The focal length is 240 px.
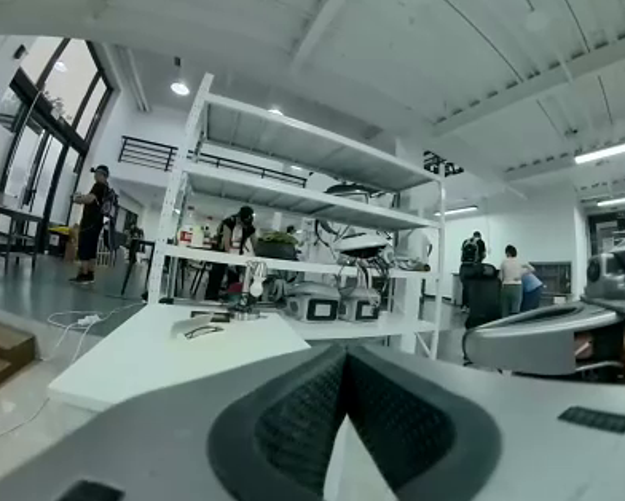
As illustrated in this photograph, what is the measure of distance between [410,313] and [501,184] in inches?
122.49

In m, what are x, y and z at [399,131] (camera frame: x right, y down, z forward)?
(0.971, -1.341, 2.389)

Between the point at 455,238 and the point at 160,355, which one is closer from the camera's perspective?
the point at 160,355

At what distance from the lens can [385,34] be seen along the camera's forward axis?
141.9 cm

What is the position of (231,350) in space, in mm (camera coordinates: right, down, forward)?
(-226, 280, 650)

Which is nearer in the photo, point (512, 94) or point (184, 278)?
point (512, 94)

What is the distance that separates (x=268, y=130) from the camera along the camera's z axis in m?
1.436

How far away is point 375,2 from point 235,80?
10.525ft

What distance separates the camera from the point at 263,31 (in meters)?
1.518

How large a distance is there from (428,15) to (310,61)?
1.125 m

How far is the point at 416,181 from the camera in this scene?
1.938 meters

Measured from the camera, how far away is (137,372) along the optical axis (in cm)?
42.1

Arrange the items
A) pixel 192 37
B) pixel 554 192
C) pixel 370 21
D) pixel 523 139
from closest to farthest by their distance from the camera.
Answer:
pixel 370 21
pixel 192 37
pixel 523 139
pixel 554 192

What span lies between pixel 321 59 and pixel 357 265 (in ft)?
6.231

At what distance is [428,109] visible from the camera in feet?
7.488

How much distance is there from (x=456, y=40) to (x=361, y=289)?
2147mm

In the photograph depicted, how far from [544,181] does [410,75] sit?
3.856 meters

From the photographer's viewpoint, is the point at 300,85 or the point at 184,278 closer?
the point at 300,85

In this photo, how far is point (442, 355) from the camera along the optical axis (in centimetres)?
257.9

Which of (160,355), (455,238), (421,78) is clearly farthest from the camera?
(455,238)

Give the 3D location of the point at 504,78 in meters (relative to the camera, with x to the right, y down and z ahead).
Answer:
(1.801, -1.599, 1.498)

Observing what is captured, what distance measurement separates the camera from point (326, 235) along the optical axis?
2.176 metres

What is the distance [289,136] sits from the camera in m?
1.490
